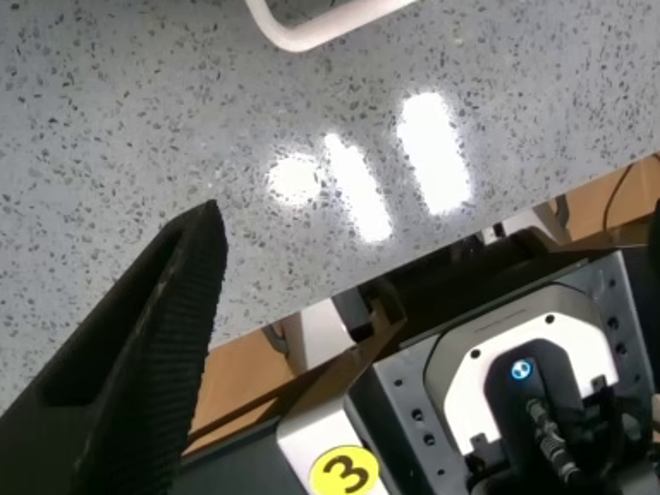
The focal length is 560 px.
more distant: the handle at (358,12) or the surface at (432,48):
surface at (432,48)
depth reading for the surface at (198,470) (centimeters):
39
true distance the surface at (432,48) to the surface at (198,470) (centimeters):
31
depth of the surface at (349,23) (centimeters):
23
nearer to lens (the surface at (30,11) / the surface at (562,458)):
surface at (30,11)
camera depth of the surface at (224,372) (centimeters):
114
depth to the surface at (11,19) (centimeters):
25
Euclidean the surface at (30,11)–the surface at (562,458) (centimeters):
43
